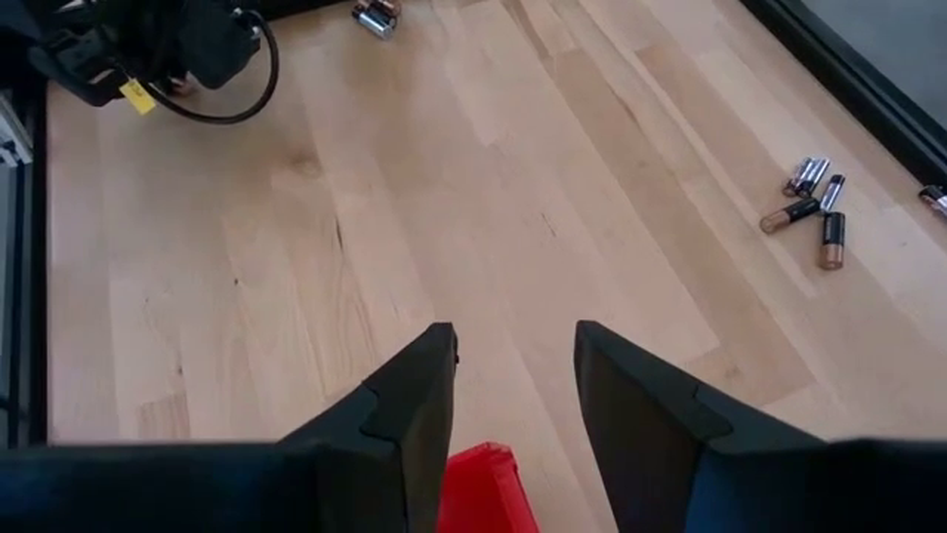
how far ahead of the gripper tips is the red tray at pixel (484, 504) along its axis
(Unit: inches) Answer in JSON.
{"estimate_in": 5.4}
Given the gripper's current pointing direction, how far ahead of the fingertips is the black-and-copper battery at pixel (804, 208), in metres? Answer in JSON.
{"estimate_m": 0.288}
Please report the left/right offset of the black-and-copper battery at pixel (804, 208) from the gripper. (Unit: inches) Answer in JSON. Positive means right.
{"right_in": 10.3}
